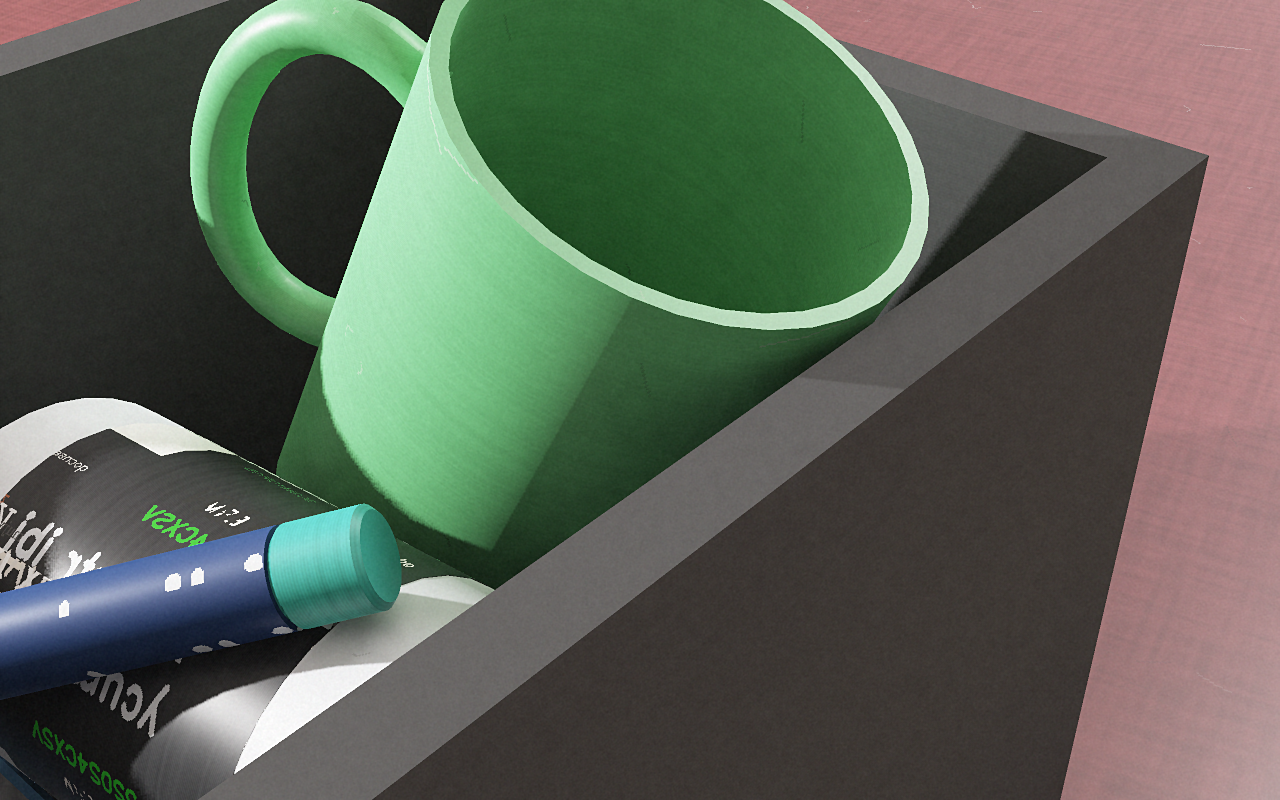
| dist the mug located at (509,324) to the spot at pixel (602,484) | 3 centimeters |
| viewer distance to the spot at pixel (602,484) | 27 centimeters |
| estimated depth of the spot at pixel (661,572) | 21 centimeters |
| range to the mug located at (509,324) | 25 centimeters |
